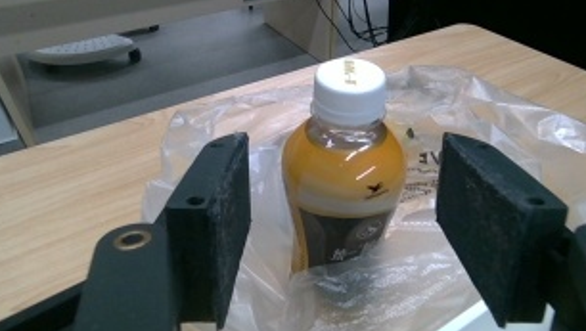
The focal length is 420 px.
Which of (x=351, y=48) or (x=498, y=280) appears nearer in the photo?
(x=498, y=280)

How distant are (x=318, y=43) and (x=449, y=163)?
1.769m

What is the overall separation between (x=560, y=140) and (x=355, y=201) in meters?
0.207

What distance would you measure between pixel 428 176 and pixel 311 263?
17.8 centimetres

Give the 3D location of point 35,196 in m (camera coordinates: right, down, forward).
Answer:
(-0.215, 0.025, 0.352)

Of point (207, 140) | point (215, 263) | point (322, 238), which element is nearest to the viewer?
point (215, 263)

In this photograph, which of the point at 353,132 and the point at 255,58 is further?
the point at 255,58

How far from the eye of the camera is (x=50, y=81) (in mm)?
1704

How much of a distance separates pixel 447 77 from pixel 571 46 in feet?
3.924

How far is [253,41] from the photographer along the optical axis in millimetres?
1976

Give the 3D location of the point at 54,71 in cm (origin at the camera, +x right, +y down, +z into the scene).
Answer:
(-101.3, -40.0, 175.7)

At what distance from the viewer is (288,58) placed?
183.8 centimetres

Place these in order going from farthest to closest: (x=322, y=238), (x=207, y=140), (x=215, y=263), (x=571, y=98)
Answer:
(x=571, y=98)
(x=207, y=140)
(x=322, y=238)
(x=215, y=263)

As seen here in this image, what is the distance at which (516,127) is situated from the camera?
31.6cm

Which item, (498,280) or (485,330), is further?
(485,330)

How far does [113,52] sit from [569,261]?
6.208 feet

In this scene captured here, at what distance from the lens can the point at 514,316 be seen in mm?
77

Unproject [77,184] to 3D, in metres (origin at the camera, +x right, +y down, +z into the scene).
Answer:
(-0.186, 0.016, 0.362)

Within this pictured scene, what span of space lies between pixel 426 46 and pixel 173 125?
1.391 ft

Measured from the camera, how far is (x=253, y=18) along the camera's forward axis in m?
2.196

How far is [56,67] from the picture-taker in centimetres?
178.6

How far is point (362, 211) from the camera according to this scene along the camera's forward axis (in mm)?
181

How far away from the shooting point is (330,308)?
6.95 inches
